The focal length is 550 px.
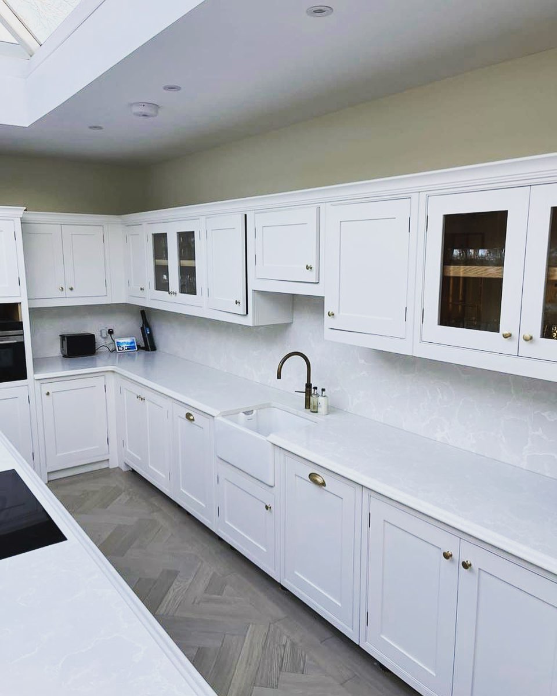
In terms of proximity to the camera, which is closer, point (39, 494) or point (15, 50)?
point (39, 494)

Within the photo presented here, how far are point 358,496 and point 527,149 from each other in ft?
5.01

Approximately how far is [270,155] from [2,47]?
66.8 inches

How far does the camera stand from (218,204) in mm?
3283

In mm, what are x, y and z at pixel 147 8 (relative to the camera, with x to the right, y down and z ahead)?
(-485, -1254, 2023)

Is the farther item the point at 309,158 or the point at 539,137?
the point at 309,158

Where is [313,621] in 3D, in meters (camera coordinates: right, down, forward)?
(0.17, 1.31, 2.62)

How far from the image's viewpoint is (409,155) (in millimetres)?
2600

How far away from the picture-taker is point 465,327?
2.03 metres

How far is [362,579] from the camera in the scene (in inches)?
88.4

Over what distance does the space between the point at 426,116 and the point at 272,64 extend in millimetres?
750

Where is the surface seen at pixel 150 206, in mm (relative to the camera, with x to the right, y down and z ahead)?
(-1163, -1285, 4984)

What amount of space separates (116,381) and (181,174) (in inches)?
68.8

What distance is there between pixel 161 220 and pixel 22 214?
1.03 metres

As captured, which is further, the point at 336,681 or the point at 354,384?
the point at 354,384

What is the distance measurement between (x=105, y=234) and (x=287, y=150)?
192 cm

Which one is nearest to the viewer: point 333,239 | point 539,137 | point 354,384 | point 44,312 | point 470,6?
point 470,6

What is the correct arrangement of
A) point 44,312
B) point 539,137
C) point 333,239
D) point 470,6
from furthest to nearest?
1. point 44,312
2. point 333,239
3. point 539,137
4. point 470,6

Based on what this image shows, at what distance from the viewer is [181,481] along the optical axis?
360 centimetres

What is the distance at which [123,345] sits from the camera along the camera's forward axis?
16.1 feet

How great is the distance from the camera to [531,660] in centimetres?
169

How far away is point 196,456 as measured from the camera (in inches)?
133

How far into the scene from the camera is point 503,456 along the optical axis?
231 centimetres
